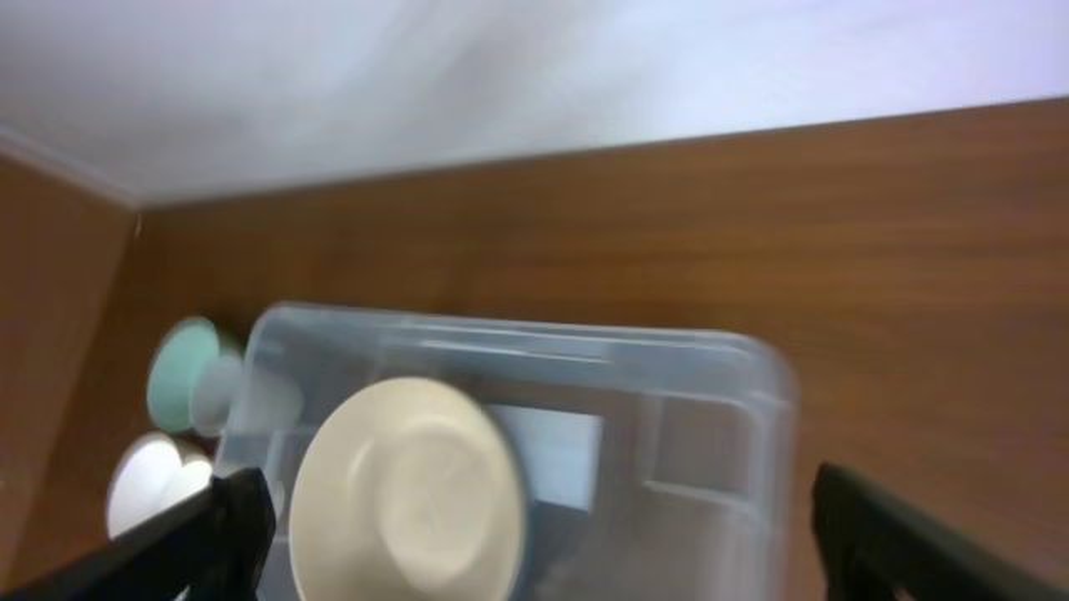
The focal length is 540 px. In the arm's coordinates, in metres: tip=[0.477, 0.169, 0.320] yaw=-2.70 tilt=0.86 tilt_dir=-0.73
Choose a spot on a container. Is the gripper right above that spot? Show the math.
Container: at (677, 531)
Going straight down, the gripper lands at: (725, 495)
Error right in the image ≈ -0.036 m
Error up in the image ≈ -0.025 m
Image right, in the arm's axes = (cos(yaw), sin(yaw)) = (cos(-2.70), sin(-2.70)) = (-0.904, -0.427)
Image up, in the arm's axes = (-sin(yaw), cos(yaw)) = (0.427, -0.904)
Move = error right * image right + error up * image up = -0.036 * (-0.904, -0.427) + (-0.025) * (0.427, -0.904) = (0.022, 0.038) m
Goal = tip + move = (0.477, 0.169) + (0.022, 0.038) = (0.499, 0.207) m
Length of the move = sqrt(0.022^2 + 0.038^2) = 0.044 m
Lined up (within 0.02 m)? 0.044 >= 0.02, so no
